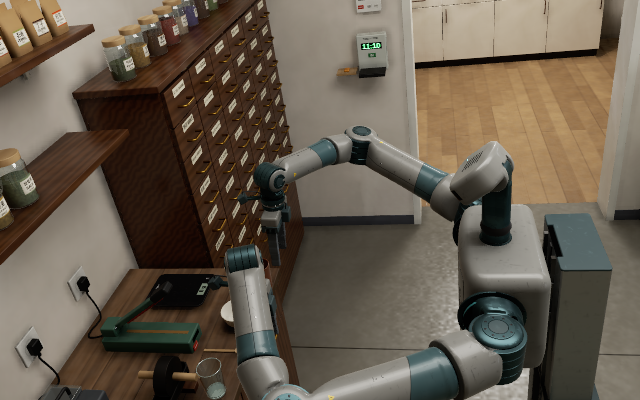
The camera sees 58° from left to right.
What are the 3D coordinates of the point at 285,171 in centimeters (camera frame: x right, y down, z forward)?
(-9.3, -7.7, 155.2)

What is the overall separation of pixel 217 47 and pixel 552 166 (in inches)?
107.42

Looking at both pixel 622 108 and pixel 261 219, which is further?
pixel 622 108

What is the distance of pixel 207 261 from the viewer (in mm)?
2202

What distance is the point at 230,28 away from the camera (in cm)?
247.7

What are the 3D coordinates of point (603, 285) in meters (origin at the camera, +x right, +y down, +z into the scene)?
(0.577, 0.174, 1.173)

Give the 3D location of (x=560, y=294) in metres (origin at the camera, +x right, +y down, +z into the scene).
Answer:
(0.502, 0.197, 1.202)

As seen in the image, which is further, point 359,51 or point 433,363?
point 359,51

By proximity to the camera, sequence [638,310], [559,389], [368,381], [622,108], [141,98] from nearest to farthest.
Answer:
[368,381] < [559,389] < [141,98] < [638,310] < [622,108]

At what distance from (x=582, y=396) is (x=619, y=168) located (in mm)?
2299

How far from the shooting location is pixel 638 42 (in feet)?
9.51

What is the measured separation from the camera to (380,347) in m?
2.84

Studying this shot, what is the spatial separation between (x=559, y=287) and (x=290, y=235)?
2.33m

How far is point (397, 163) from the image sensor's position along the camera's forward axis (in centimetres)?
163.2

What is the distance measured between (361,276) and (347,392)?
2.33 m

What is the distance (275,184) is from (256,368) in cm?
61.4

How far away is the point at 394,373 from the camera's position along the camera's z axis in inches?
40.51

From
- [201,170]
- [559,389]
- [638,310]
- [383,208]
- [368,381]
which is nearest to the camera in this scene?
[368,381]

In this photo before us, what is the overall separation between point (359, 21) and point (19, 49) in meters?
1.99

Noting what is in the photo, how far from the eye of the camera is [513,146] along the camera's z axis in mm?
4399

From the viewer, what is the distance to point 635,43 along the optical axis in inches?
114.29

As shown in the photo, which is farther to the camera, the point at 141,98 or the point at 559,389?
the point at 141,98

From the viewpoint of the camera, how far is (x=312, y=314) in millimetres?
3104
